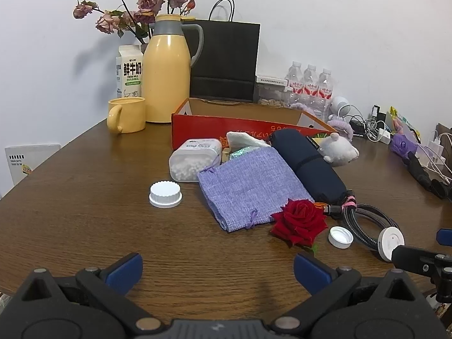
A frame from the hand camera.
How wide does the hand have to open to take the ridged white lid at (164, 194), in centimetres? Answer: 3.8
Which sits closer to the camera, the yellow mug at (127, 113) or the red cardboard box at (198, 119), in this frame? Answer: red cardboard box
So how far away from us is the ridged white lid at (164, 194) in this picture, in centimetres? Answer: 27.5
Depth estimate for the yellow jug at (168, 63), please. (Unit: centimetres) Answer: 53.2
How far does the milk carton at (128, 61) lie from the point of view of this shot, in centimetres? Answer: 59.3
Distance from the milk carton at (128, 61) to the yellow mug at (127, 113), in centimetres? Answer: 23.7
